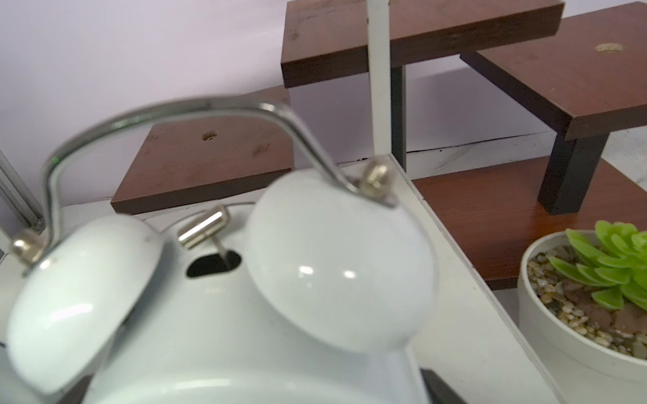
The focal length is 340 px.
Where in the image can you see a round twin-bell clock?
(247,362)

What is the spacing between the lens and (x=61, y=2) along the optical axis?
37.2 cm

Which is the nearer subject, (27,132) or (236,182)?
(236,182)

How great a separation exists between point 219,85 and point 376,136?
0.295 meters

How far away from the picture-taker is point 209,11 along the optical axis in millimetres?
395

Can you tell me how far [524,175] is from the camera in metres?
0.443

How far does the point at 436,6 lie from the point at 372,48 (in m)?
0.064

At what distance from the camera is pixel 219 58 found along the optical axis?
42.8cm

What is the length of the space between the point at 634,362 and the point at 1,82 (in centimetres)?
70.4

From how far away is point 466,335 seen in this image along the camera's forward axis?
14.9 centimetres

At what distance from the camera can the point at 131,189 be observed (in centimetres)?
25.9

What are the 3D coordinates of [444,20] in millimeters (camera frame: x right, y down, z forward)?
(67, -98, 215)

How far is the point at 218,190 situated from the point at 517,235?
0.295 m

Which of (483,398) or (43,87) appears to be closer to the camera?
(483,398)

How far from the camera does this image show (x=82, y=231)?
0.066 meters

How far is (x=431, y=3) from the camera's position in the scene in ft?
0.790

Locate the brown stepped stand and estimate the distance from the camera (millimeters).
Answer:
(421,17), 225 millimeters

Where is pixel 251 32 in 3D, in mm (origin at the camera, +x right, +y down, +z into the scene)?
(-91, -196, 414)

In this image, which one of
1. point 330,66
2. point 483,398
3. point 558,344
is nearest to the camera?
point 483,398
